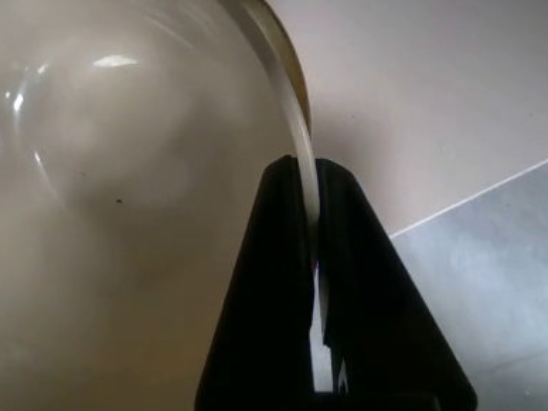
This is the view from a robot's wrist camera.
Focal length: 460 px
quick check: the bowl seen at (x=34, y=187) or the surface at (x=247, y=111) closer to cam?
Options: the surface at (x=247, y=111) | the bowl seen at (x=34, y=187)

the surface at (x=247, y=111)

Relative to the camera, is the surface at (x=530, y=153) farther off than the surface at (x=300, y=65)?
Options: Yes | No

No

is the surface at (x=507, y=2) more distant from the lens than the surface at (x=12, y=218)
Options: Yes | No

No

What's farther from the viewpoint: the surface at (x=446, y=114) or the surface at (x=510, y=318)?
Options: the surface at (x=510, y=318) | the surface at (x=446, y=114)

the surface at (x=510, y=318)

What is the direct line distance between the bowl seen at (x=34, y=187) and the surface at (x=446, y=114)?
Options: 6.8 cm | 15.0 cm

15.0 cm

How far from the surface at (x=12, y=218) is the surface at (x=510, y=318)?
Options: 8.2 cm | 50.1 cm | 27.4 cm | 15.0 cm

50.1 cm

